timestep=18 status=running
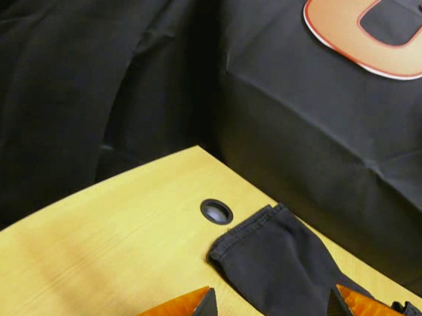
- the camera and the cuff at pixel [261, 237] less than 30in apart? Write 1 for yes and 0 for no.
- 1
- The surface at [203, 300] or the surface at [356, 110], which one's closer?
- the surface at [203, 300]
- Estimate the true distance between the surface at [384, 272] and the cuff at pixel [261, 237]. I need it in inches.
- about 13.4in
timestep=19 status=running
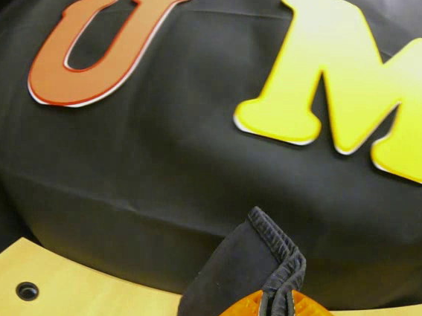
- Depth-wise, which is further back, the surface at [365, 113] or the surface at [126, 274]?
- the surface at [126, 274]
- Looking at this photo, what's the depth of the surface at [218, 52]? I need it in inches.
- about 11.6in
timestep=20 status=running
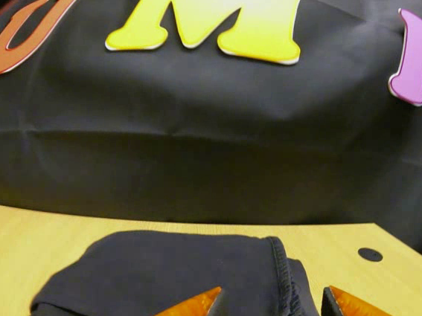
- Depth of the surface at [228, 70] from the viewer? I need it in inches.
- about 14.4in
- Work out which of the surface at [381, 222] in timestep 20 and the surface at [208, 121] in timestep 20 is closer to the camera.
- the surface at [208, 121] in timestep 20
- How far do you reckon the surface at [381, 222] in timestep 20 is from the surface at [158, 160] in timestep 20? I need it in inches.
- about 21.5in
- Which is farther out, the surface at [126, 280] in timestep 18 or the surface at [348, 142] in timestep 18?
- the surface at [348, 142] in timestep 18
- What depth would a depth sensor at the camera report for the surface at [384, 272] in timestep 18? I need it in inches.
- about 14.2in
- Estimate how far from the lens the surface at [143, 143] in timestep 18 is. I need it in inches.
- about 23.9in
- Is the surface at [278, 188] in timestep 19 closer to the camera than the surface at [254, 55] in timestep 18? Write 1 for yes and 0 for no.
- 1
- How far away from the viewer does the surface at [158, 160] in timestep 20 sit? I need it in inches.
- about 16.0in
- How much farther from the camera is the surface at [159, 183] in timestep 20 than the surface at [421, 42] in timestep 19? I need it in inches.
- 8.1in
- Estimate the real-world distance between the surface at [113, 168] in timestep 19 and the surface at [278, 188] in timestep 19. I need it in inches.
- about 9.8in
